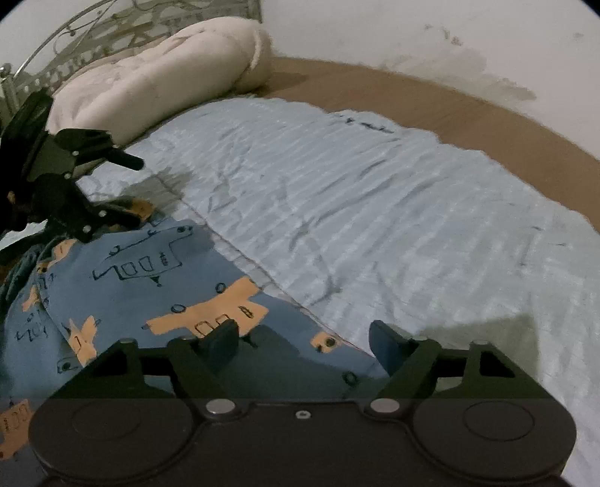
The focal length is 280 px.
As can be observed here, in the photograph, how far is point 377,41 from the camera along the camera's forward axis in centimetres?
92.1

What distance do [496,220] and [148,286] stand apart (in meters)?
0.293

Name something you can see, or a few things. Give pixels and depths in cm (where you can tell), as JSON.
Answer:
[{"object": "metal headboard", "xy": [112, 22]}, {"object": "cream pillow", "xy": [149, 75], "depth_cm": 44.2}, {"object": "pants", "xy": [149, 284], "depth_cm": 17.6}]

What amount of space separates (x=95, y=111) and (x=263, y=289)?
52.8 cm

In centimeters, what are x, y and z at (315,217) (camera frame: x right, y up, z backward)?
(1.0, 3.8, -25.2)

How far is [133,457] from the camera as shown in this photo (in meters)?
0.033

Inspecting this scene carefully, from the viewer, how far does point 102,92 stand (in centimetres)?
41.2

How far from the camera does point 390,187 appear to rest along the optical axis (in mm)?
270

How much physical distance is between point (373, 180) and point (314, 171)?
67 millimetres

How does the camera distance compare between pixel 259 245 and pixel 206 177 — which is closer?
pixel 259 245

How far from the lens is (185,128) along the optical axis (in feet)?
1.539

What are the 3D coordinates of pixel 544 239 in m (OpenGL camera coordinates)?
(0.223, 0.018, -0.189)

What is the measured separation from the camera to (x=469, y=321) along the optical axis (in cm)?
15.9

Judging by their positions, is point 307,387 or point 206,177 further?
point 206,177

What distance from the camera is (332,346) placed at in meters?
0.165

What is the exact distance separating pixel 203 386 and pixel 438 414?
0.058 m

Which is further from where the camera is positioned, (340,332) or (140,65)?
(140,65)

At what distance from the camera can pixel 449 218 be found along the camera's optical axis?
22.5 cm
